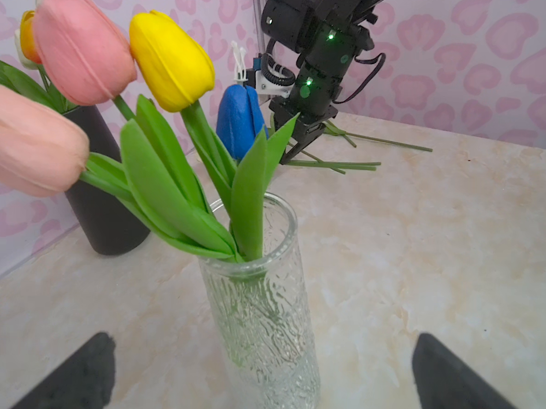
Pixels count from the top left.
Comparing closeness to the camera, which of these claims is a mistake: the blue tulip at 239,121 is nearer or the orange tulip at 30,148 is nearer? the blue tulip is nearer
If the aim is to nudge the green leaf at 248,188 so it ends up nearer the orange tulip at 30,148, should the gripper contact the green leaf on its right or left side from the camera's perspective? right
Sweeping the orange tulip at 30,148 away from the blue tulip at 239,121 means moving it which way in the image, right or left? left
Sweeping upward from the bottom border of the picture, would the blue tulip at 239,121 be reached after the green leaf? yes
